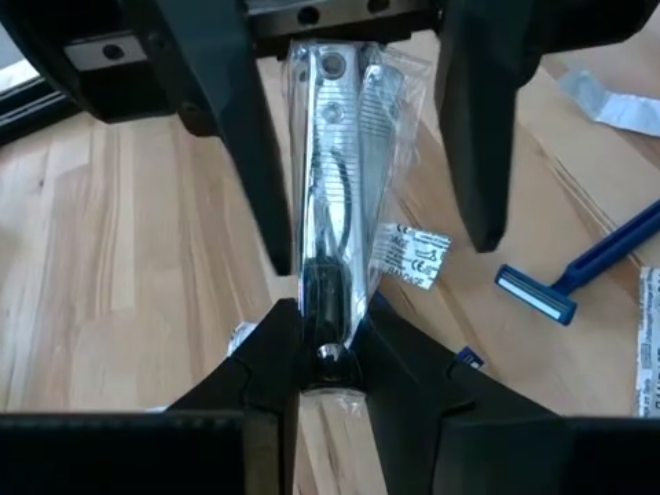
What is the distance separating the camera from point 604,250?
226mm

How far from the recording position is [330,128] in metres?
0.101

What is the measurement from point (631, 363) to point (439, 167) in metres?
0.145

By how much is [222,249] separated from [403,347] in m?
0.224

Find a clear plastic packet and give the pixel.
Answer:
(330,164)

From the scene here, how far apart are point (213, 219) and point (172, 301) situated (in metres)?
0.065

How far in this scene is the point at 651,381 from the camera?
194 millimetres

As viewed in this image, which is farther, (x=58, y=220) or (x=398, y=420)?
(x=58, y=220)

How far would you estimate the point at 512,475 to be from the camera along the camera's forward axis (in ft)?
0.145

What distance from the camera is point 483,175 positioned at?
92 millimetres

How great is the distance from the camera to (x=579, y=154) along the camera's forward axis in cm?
26.9

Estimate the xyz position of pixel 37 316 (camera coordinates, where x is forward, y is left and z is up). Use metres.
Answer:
(0.288, 0.202, -0.048)

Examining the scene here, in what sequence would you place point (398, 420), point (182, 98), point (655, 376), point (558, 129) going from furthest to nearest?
point (558, 129) → point (655, 376) → point (182, 98) → point (398, 420)

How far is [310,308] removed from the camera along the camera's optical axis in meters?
0.096

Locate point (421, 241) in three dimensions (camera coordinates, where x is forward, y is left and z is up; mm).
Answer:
(248, -49, 3)

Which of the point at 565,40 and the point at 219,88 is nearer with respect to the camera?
the point at 219,88

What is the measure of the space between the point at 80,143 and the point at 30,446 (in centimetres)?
43.8

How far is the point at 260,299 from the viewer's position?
0.259m
